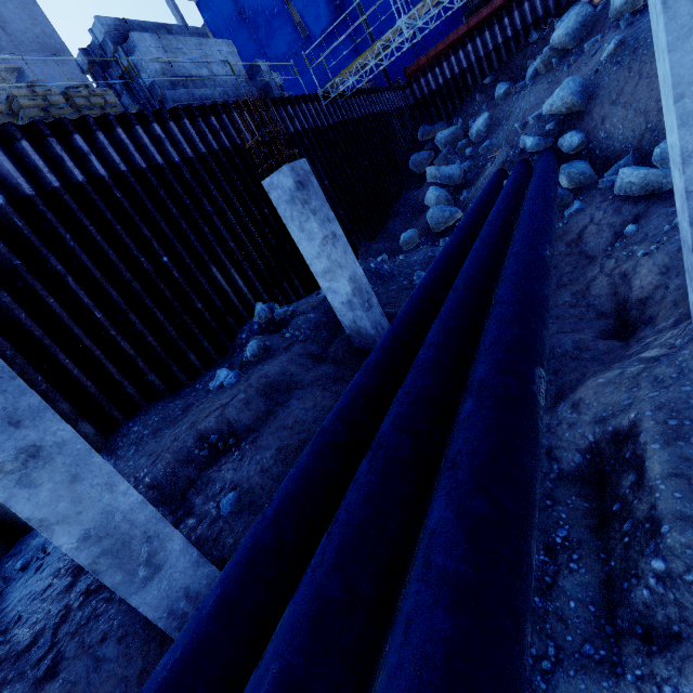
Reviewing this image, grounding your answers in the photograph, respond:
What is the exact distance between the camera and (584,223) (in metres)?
8.59

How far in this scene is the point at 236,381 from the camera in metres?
6.95

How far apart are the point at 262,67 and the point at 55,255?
1090 cm

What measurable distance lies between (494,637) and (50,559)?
595 centimetres

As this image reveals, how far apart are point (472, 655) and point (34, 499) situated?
3.15 meters

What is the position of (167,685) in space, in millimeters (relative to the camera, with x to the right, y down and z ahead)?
(-1132, 2145, 2189)

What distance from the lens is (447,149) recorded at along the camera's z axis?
1878 centimetres

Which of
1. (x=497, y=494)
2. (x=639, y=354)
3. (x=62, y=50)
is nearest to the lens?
(x=497, y=494)

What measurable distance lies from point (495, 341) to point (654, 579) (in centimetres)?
228

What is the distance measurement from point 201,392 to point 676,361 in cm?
781

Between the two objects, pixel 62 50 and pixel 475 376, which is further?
pixel 62 50

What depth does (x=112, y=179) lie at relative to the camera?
774 cm

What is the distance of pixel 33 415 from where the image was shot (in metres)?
2.72

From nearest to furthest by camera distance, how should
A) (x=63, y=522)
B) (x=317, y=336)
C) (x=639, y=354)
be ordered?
(x=63, y=522) → (x=639, y=354) → (x=317, y=336)

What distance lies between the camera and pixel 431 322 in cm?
555

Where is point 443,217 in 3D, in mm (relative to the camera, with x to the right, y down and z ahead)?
(3885, -5187, 13891)

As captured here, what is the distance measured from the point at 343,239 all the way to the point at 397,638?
575 cm

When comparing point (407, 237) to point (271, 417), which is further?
point (407, 237)

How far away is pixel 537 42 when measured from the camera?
717 inches

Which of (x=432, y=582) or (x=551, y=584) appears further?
(x=551, y=584)

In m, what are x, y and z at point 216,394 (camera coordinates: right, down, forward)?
(-2.64, 0.98, 7.01)

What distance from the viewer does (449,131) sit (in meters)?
19.6

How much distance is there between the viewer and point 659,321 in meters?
5.68
